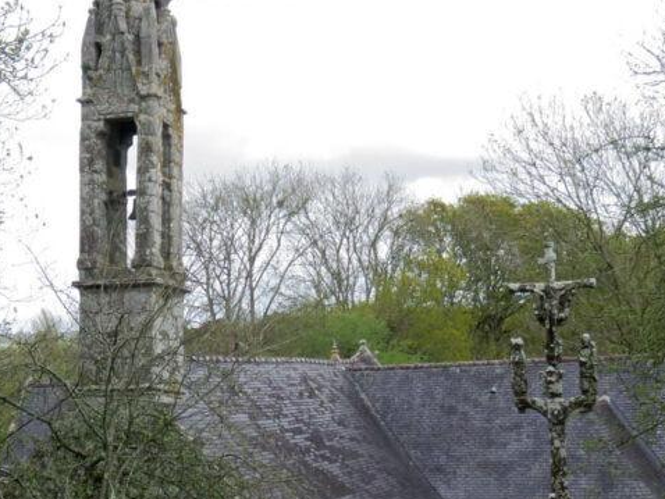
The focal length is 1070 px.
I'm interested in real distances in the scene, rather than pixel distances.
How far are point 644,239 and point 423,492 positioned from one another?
1072cm

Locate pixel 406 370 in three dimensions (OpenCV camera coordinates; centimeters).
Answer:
(168, 276, 2419)

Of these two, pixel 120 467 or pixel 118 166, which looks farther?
pixel 118 166

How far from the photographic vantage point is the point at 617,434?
826 inches

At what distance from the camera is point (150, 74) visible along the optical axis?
14.1 m

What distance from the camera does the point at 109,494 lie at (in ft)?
34.3

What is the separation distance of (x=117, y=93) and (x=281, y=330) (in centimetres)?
2089

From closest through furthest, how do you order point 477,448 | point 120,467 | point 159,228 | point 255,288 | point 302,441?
point 120,467
point 159,228
point 302,441
point 477,448
point 255,288

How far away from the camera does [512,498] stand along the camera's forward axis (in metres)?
20.7

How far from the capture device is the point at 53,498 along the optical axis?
11046 mm

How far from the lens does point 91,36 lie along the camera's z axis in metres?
14.5

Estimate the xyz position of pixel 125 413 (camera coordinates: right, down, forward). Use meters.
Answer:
(-2.20, 1.75, 11.18)

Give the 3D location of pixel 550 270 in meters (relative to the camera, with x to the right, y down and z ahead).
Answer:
(2.99, 0.30, 14.87)

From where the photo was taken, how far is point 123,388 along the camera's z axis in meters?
10.9

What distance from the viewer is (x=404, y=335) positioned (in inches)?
1501

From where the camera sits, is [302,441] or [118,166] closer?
[118,166]

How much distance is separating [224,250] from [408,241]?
8.89 m

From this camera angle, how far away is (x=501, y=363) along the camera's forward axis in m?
23.6

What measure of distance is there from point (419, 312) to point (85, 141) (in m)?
24.7

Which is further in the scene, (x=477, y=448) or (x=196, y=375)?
(x=477, y=448)

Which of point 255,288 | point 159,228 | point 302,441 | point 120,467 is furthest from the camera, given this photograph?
point 255,288

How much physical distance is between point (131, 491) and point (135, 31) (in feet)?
21.6

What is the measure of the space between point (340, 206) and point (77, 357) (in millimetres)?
32360
